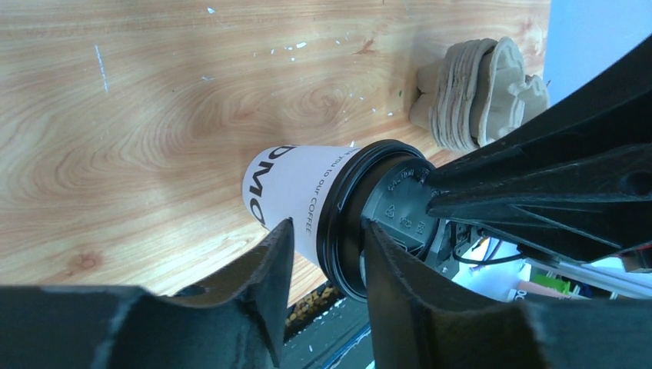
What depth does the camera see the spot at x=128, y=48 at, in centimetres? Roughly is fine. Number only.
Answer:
17
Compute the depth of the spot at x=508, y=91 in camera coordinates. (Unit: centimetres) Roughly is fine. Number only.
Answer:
35
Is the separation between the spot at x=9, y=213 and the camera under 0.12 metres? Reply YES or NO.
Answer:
NO
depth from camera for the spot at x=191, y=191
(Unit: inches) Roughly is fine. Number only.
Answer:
8
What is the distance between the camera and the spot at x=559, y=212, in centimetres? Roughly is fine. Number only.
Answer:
14
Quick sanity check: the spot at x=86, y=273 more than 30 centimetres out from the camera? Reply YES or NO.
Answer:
NO
